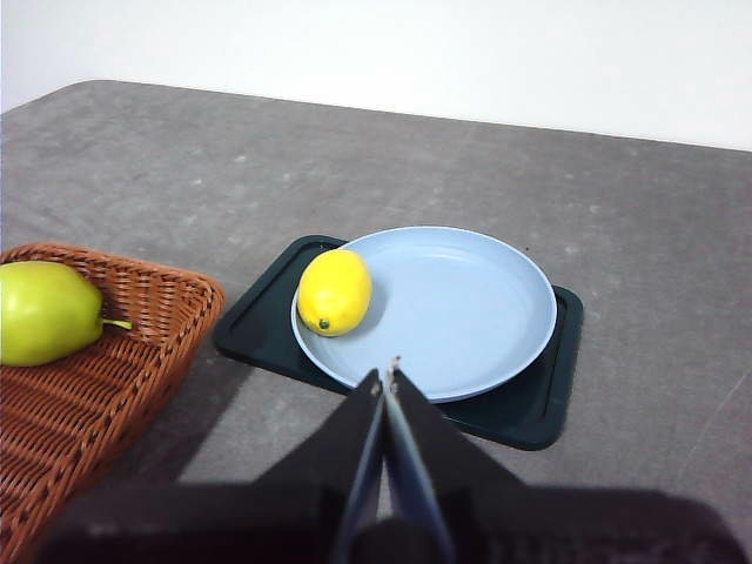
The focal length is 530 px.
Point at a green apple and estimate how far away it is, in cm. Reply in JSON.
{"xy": [46, 313], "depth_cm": 35.4}
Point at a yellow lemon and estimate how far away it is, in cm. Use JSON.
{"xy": [334, 291], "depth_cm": 37.6}
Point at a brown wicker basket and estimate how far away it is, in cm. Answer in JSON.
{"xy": [141, 341], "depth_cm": 40.5}
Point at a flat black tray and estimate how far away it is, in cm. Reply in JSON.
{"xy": [534, 413], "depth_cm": 35.1}
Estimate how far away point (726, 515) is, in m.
0.30
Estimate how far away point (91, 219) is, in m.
0.57
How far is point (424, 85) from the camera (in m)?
0.74
